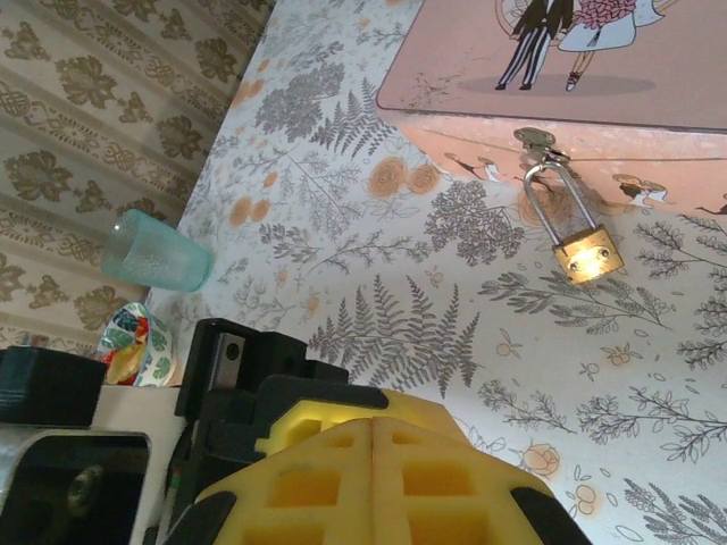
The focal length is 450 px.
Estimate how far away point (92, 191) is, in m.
0.612
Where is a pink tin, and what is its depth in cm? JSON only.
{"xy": [621, 78], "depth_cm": 19.7}
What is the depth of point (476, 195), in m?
0.329
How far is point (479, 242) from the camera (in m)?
0.313
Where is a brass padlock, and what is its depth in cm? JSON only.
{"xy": [586, 254], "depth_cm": 24.5}
